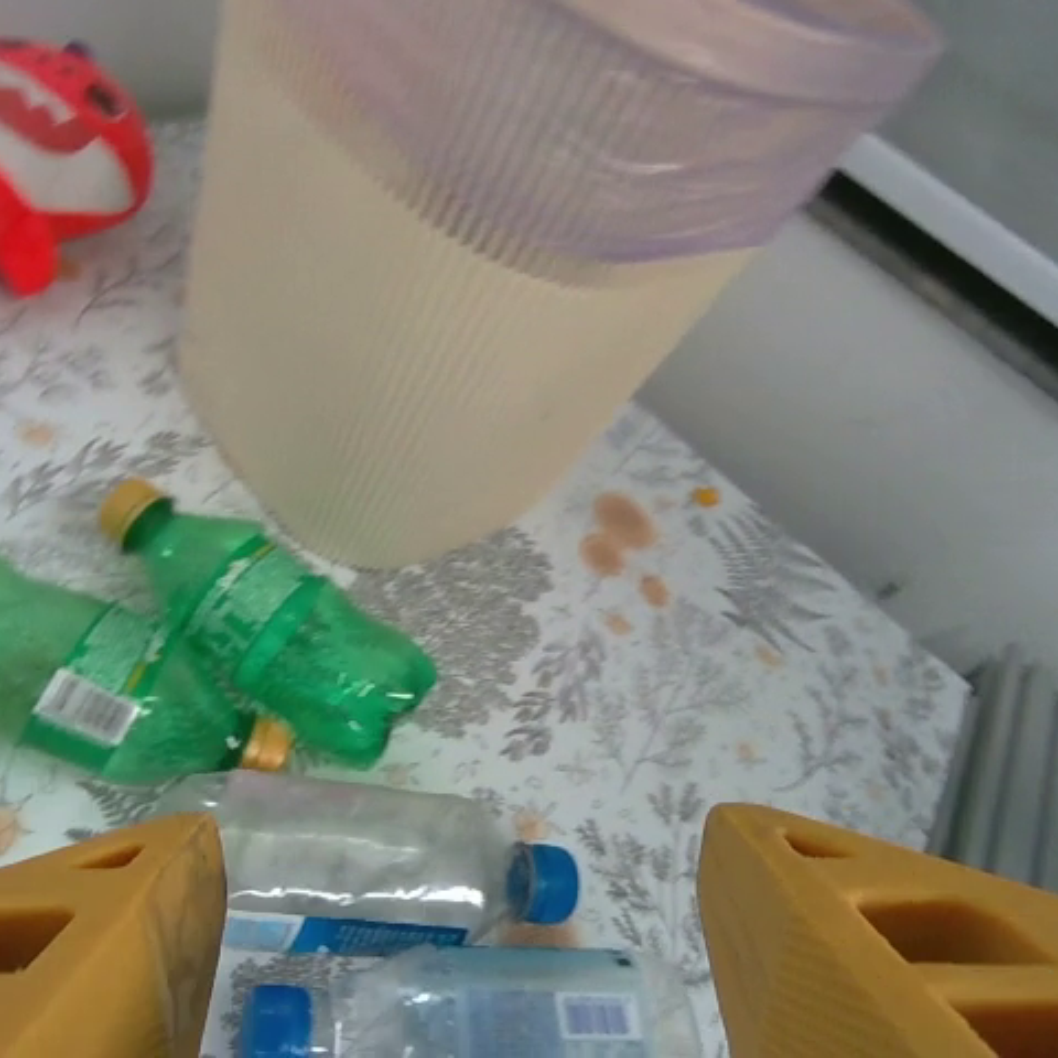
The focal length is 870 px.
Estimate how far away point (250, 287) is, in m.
0.387
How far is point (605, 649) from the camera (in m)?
0.487
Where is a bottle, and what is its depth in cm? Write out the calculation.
Pixel: (73, 677)
Edges: (39, 747), (99, 600)
Apparent size = √((99 − 39)² + (747 − 600)²) = 159 px
Physical size ≈ 5.5 cm
Depth = focal length × physical size / apparent size = 870 × 5.5 / 159 = 30.1 cm
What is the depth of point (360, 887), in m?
0.304
